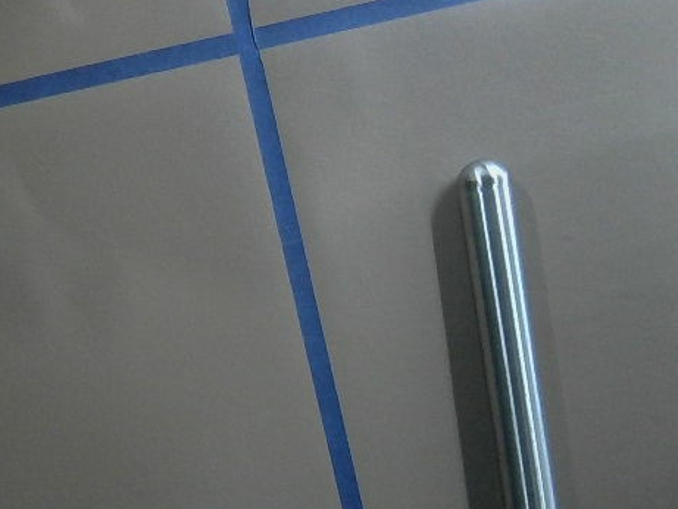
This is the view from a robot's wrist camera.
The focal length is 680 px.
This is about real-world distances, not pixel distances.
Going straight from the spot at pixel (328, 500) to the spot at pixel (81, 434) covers 122 mm.
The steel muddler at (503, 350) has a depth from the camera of 314 mm.
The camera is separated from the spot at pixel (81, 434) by 318 mm.
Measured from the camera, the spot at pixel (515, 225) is 313 mm away.
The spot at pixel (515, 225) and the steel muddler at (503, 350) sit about 57 mm from each other.
